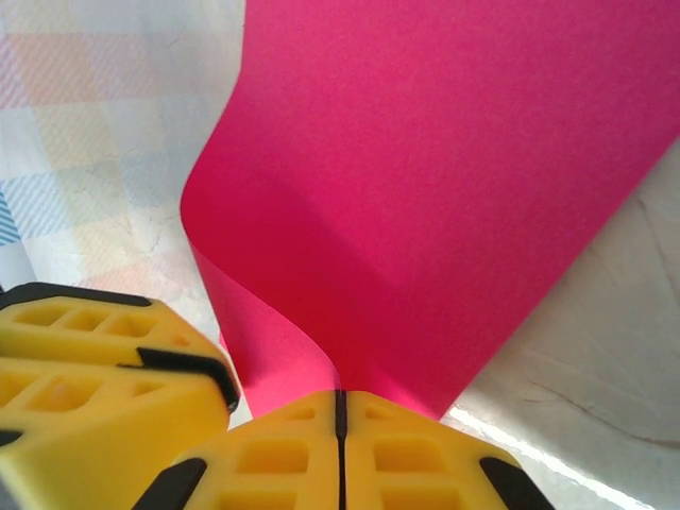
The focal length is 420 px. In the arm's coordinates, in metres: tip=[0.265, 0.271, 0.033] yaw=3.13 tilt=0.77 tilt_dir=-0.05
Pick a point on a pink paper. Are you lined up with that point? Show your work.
Pink paper: at (414, 159)
Going straight down, the gripper lands at: (385, 379)
Error right in the picture ≈ 0.001 m
Error up in the picture ≈ 0.053 m
Picture right, in the arm's axes = (cos(yaw), sin(yaw)) = (cos(3.13), sin(3.13)) = (-1.000, 0.012)
Picture up, in the arm's axes = (-sin(yaw), cos(yaw)) = (-0.012, -1.000)
Move = error right × picture right + error up × picture up = 0.001 × (-1.000, 0.012) + 0.053 × (-0.012, -1.000) = (-0.002, -0.053) m
Target = tip + move = (0.265, 0.271) + (-0.002, -0.053) = (0.263, 0.218) m
Length of the move = √((-0.002)² + (-0.053)²) = 0.053 m
Lined up (within 0.02 m)? 0.053 ≥ 0.02, so no
